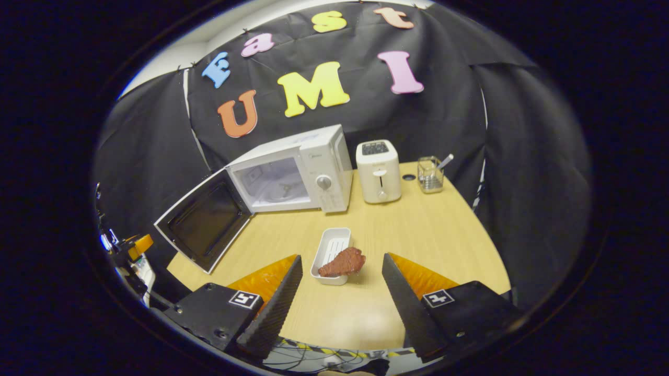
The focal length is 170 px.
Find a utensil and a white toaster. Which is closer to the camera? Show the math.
Utensil: at (446, 162), depth ≈ 39.5 cm
White toaster: at (377, 169), depth ≈ 45.3 cm
Depths: 39.5 < 45.3
Closer to the camera: utensil
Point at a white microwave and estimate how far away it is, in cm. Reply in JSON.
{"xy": [326, 151], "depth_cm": 40.3}
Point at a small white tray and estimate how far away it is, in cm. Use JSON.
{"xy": [329, 249], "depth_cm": 38.0}
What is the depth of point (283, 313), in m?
0.075
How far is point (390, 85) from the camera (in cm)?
62.2
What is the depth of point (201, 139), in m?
0.898
